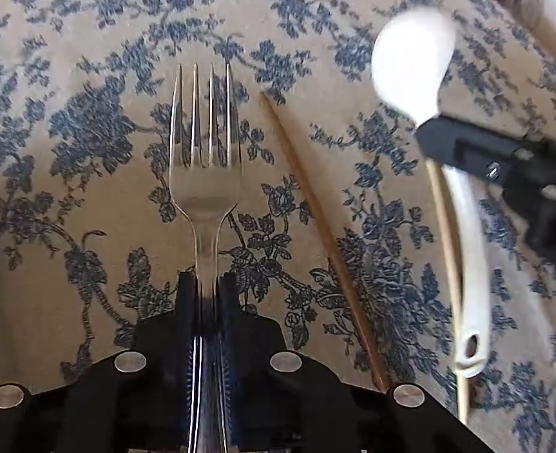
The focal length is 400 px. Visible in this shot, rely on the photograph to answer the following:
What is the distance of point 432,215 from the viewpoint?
0.203 m

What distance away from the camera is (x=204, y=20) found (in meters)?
0.244

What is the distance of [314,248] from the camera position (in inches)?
7.25

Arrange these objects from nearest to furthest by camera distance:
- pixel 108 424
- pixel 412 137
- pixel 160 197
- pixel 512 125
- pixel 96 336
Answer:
1. pixel 108 424
2. pixel 96 336
3. pixel 160 197
4. pixel 412 137
5. pixel 512 125

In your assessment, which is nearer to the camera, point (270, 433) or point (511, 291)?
point (270, 433)

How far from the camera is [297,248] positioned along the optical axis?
0.183 m

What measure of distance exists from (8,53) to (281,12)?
200 mm

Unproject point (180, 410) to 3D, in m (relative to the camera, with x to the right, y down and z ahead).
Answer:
(-0.018, 0.037, 0.072)

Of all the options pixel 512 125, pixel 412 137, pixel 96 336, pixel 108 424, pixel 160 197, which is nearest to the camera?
pixel 108 424

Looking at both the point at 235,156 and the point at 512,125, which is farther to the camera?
the point at 512,125

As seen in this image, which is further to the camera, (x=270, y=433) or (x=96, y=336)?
(x=96, y=336)

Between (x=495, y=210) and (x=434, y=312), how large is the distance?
0.080 meters

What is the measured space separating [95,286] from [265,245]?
0.257ft

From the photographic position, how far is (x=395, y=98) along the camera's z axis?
0.166 meters

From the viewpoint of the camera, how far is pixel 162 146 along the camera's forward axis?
0.194 metres

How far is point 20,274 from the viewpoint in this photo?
0.153 meters

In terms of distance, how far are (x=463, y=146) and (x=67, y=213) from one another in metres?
0.177

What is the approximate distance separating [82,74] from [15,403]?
0.208 m

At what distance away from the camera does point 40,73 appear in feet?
0.670

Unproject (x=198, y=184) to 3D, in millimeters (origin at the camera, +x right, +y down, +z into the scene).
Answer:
(-30, -16, 146)

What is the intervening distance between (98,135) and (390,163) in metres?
0.160

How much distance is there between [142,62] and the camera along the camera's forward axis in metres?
0.219

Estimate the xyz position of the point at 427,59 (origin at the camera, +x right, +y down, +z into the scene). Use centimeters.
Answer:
(6.8, -6.9, 15.3)
